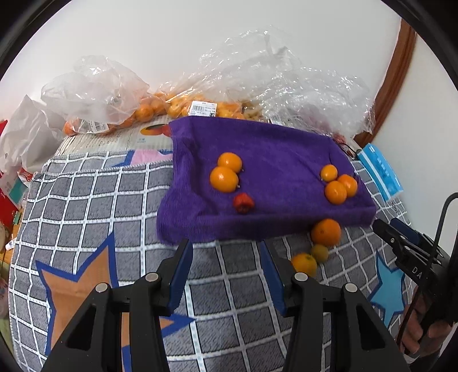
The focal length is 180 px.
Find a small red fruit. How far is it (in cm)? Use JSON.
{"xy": [243, 202], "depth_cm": 20.4}
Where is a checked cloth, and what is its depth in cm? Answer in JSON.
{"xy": [94, 200], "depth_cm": 18.7}
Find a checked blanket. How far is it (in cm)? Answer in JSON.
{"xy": [114, 200], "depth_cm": 19.3}
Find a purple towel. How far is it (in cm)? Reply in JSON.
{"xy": [272, 149], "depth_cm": 31.8}
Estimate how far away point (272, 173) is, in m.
0.274
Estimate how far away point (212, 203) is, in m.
0.212
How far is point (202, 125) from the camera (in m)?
0.281
